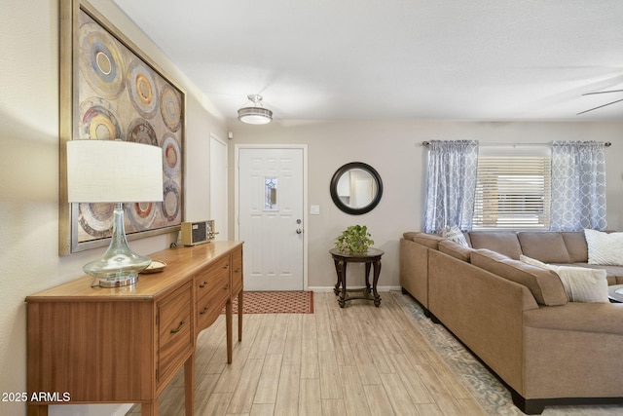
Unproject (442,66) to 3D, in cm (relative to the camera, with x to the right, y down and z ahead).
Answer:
(111, -119, 241)

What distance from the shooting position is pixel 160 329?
113cm

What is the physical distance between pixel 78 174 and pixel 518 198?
4.77m

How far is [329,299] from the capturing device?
3674mm

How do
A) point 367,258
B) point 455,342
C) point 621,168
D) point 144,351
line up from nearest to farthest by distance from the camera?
point 144,351
point 455,342
point 367,258
point 621,168

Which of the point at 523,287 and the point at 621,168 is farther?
the point at 621,168

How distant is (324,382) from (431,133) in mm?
3412

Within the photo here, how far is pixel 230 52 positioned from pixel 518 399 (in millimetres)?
3059

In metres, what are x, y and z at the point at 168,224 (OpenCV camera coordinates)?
(-1.09, 0.13, 2.18)

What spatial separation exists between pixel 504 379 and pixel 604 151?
3905 millimetres

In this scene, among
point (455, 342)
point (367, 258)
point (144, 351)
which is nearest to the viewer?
point (144, 351)

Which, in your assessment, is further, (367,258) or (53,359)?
(367,258)

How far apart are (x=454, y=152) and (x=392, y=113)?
1019 millimetres

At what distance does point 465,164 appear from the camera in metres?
3.88

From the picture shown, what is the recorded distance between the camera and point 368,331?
2.75 meters

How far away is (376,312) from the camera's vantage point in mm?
3246

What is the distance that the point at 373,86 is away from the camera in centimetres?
282

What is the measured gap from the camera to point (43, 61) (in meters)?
1.19

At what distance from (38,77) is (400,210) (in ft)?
12.3

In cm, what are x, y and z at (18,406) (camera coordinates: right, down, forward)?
(-110, 75, 107)

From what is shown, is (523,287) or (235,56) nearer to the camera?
(523,287)

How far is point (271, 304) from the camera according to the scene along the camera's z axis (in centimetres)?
350

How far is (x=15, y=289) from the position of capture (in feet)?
3.50
